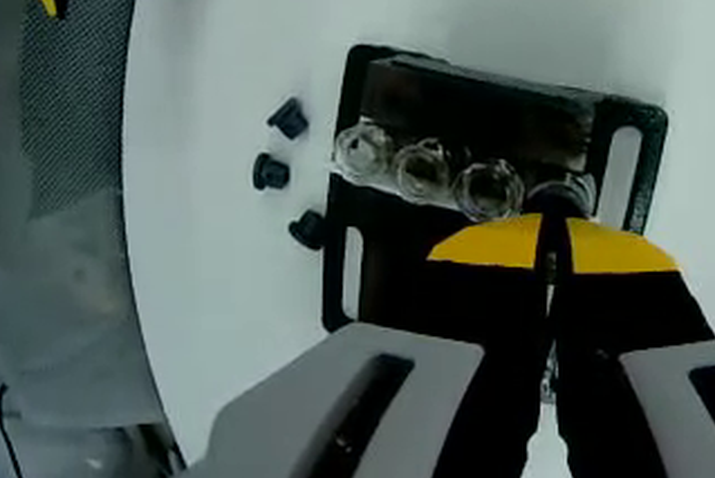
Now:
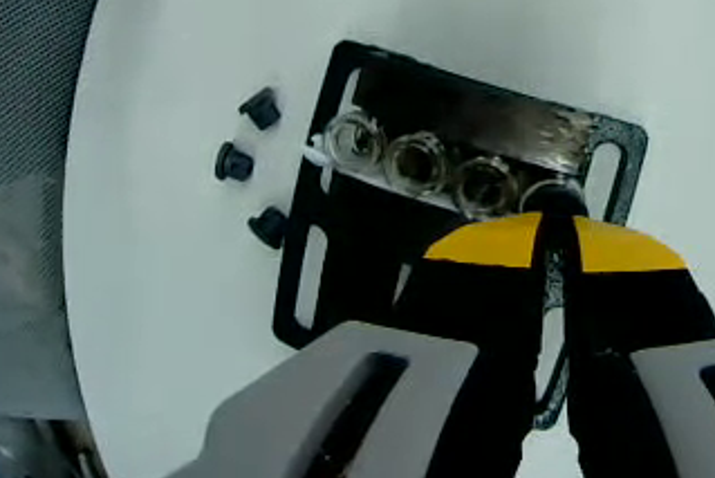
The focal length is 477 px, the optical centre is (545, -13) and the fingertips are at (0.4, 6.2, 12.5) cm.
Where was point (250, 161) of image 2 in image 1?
[285, 169]
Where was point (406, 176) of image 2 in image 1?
[418, 180]
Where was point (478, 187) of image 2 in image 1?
[488, 187]
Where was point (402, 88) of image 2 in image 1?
[409, 93]
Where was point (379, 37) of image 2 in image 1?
[393, 36]
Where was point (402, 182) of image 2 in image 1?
[411, 188]
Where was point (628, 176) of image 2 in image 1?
[650, 158]
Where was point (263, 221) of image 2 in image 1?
[302, 224]
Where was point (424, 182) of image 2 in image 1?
[434, 186]
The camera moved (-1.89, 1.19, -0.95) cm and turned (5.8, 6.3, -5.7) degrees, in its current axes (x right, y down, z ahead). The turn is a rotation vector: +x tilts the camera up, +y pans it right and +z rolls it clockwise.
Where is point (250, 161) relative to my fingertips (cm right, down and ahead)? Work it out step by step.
In image 1: (285, 169)
Lens distortion: noticeable, but triangulation still works here
With the camera's turn undone = (285, 169) rotated by (-5.8, -6.3, 5.7) degrees = (176, 210)
Parallax in x = 176 − 250 = -74 px
Pixels from centre = 176 − 545 = -369 px
Depth = (focal length × move right − pixels from centre × move ahead) / parallax = (477 × (-1.89) − (-369) × (-0.95)) / (-74) = (-901.53 − 350.55) / (-74) = -1252.08 / (-74) = 16.9 cm
Right of the camera ≈ -12.9 cm
Down from the camera ≈ 7.6 cm
From the fingertips = (right, down, depth) − fingertips = (-12.9, 7.6, 16.9) − (0.4, 6.2, 12.5) = (-13.3, 1.4, 4.4) cm
Would closing now pinch that exact spot? no
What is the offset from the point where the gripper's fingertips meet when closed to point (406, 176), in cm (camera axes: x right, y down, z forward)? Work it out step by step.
In image 1: (418, 180)
Lens distortion: noticeable, but triangulation still works here
With the camera's turn undone = (418, 180) rotated by (-5.8, -6.3, 5.7) degrees = (329, 230)
Parallax in x = 329 − 406 = -77 px
Pixels from centre = 329 − 545 = -216 px
Depth = (focal length × move right − pixels from centre × move ahead) / parallax = (477 × (-1.89) − (-216) × (-0.95)) / (-77) = (-901.53 − 205.2) / (-77) = -1106.73 / (-77) = 14.4 cm
Right of the camera ≈ -4.6 cm
Down from the camera ≈ 6.2 cm
From the fingertips = (right, down, depth) − fingertips = (-4.6, 6.2, 14.4) − (0.4, 6.2, 12.5) = (-5.0, 0.0, 1.9) cm
Would closing now pinch that exact spot? no
